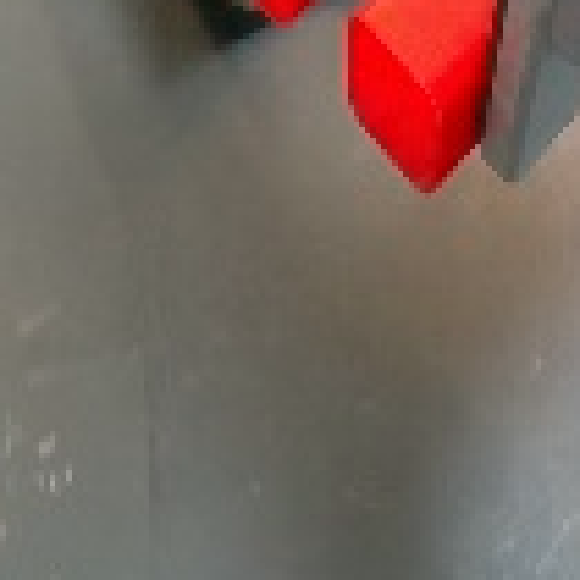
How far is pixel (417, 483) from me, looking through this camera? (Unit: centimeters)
It's about 21.3 centimeters away.
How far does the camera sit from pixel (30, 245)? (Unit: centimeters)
Depth: 24.8 centimeters.
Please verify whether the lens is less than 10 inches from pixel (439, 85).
Yes
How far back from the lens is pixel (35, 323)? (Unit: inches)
About 9.4 inches.
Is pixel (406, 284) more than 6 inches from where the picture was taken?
Yes
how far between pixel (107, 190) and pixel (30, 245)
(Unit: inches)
Somewhere around 1.0 inches.
